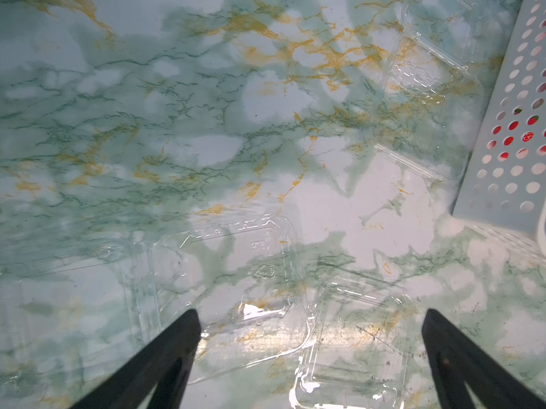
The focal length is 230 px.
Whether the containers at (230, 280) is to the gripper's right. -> nope
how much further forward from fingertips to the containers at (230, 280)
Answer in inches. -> 3.0 inches
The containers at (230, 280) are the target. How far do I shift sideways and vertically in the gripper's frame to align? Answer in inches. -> left: 2.5 inches and down: 2.3 inches
